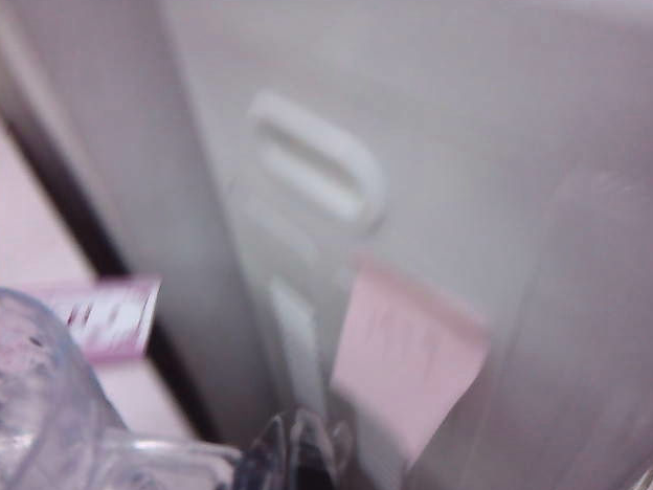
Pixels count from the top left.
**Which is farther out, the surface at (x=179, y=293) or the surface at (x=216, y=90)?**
the surface at (x=179, y=293)

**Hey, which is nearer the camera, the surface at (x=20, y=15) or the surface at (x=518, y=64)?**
the surface at (x=518, y=64)

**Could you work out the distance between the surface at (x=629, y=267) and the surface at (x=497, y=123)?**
approximately 48 millimetres

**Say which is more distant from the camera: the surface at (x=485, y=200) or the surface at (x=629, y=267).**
the surface at (x=485, y=200)

